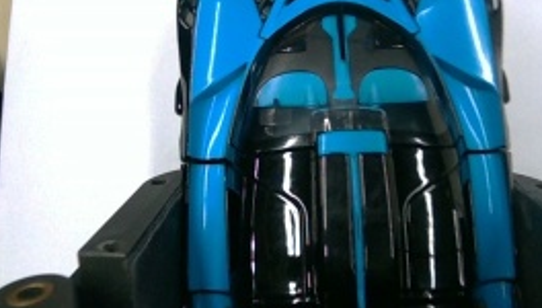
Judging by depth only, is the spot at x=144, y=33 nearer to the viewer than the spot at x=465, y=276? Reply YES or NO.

NO

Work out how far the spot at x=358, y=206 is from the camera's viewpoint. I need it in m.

I'd say 0.072 m.

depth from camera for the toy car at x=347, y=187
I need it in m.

The depth is 0.073 m.

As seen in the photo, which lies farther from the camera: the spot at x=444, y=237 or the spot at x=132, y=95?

The spot at x=132, y=95 is more distant.

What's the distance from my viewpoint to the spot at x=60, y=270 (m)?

About 0.112 m.

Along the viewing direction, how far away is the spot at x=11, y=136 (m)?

Maybe 0.120 m.

